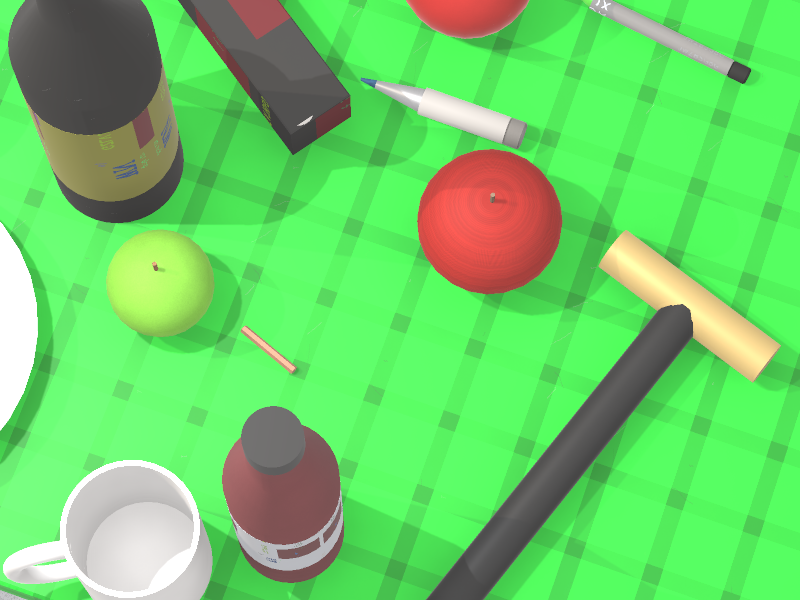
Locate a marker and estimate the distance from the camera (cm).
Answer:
(456, 112), 147.1 cm

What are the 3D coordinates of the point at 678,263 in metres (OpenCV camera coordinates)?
(0.161, -0.021, 1.463)

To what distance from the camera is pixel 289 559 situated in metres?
1.340

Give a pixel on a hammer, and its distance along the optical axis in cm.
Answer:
(609, 405), 141.3 cm

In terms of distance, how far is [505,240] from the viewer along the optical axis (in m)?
1.393

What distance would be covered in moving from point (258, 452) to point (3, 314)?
11.74 inches

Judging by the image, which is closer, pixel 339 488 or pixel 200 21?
pixel 339 488

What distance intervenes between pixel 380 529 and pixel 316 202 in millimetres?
197

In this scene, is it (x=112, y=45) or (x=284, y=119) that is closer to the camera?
(x=112, y=45)

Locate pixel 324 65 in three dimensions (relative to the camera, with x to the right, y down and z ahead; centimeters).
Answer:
(-4.4, -13.5, 145.7)

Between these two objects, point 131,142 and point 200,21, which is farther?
point 200,21

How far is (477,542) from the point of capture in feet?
4.578

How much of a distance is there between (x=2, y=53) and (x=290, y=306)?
0.764 feet

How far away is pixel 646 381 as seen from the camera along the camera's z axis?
1.420 metres

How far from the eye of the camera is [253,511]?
1265mm

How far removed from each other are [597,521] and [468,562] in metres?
0.082

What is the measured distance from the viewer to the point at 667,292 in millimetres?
1432

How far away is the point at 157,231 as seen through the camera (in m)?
1.421

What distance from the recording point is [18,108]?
58.59 inches
